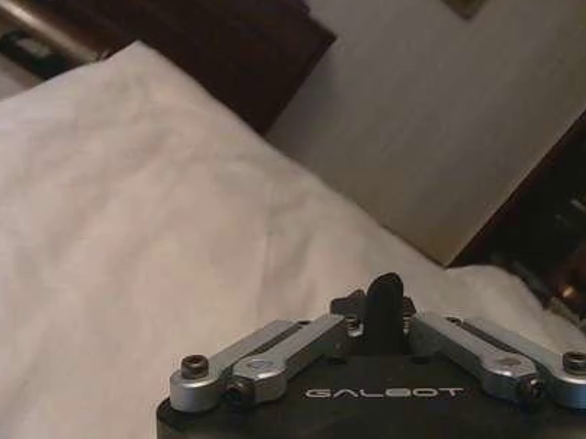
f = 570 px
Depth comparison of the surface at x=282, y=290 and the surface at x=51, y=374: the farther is the surface at x=282, y=290.
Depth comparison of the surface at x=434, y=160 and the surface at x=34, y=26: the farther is the surface at x=434, y=160.
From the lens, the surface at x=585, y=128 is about 3.17 metres away.
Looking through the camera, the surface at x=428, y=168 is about 3.39 metres away.
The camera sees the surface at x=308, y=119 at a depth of 3.26 metres.
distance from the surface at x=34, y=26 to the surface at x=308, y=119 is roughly 2.11 metres
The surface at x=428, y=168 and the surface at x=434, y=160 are 0.06 metres apart.
